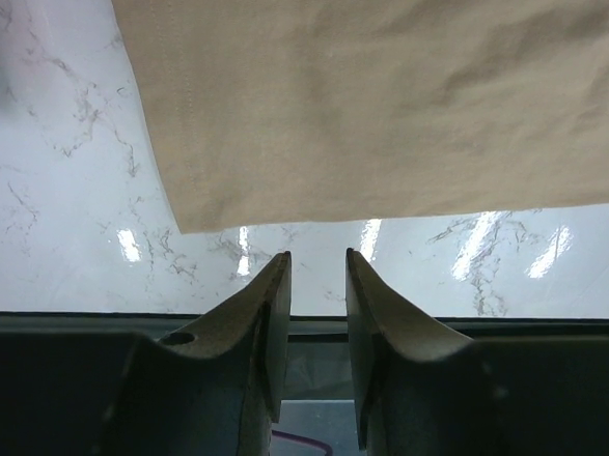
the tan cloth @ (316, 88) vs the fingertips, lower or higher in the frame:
Higher.
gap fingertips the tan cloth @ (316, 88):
8.1 cm.
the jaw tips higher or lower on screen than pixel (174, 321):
Higher.
